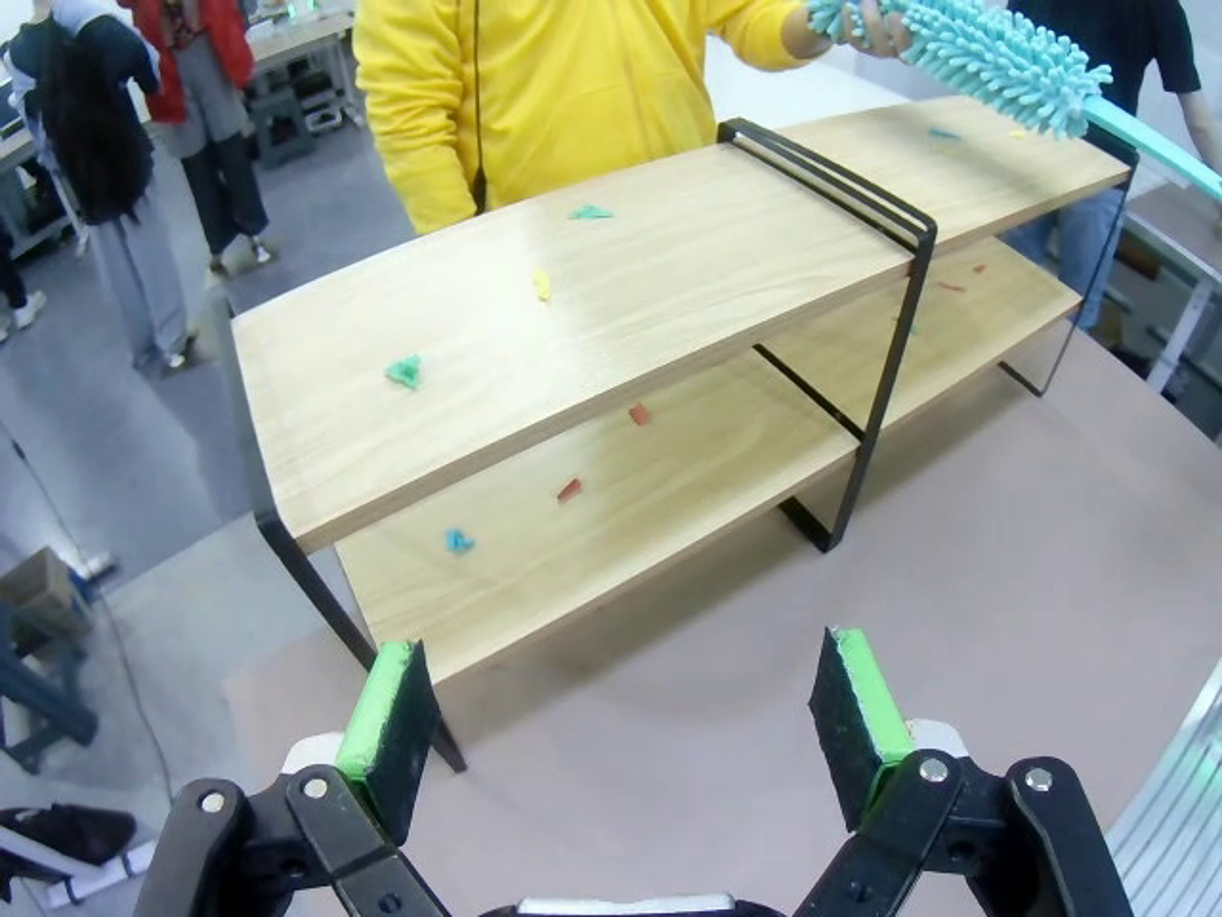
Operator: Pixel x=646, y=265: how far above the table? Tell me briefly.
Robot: It's 34 centimeters up.
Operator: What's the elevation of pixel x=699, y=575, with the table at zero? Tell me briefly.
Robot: It's 0 centimeters up.
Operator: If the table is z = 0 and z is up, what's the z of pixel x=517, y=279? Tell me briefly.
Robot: It's 34 centimeters up.
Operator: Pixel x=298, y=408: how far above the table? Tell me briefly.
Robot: It's 34 centimeters up.
